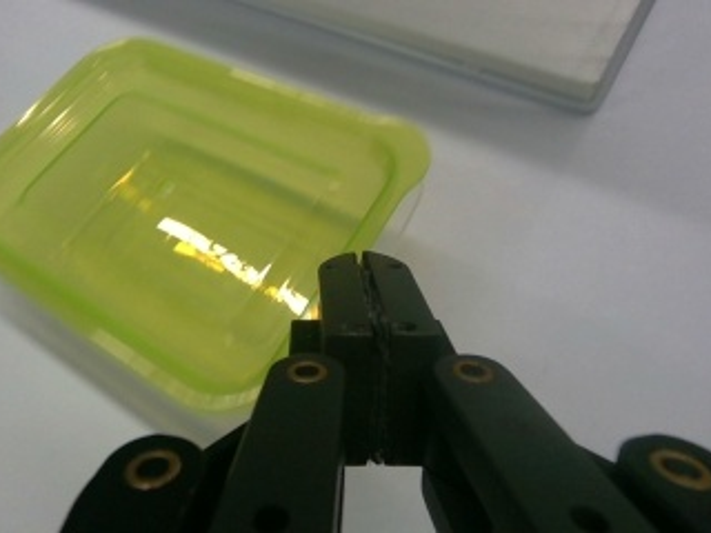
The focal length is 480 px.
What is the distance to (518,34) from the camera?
9.42 inches

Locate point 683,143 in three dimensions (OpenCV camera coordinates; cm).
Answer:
(13.9, -5.3, 21.5)

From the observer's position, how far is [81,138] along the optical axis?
0.238 metres

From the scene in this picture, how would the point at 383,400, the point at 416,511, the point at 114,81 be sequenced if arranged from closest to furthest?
1. the point at 383,400
2. the point at 416,511
3. the point at 114,81

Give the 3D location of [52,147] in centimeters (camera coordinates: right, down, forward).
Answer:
(-15.6, -6.1, 23.6)

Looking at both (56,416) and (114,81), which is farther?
(114,81)

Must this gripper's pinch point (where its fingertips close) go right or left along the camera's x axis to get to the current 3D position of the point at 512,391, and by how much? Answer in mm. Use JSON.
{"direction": "right", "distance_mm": 21}

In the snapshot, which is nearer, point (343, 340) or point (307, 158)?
point (343, 340)

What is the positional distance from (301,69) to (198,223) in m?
0.103

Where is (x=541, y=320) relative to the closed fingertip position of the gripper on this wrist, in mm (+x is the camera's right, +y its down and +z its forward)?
(68, 14, 71)

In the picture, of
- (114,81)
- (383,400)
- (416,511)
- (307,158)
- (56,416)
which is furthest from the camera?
(114,81)

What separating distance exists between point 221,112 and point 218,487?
8.29 inches

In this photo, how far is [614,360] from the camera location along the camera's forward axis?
0.577 feet

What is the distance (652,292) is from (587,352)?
0.116 ft

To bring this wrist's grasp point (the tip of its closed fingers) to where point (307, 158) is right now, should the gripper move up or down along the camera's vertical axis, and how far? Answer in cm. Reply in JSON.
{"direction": "up", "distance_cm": 5.5}

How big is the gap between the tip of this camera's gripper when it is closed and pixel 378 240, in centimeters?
9.4

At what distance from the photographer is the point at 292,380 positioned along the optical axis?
0.071 m

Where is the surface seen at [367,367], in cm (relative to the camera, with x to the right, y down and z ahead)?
(0.2, 1.7, 8.0)

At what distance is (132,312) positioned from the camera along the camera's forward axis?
0.640 feet

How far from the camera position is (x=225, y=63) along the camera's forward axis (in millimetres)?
261

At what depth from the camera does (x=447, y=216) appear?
20.7 cm

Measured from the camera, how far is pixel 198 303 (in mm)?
196

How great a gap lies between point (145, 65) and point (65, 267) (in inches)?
4.56

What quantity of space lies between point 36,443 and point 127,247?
0.086 metres

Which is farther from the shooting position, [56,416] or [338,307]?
[56,416]

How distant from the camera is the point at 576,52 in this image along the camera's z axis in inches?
9.05
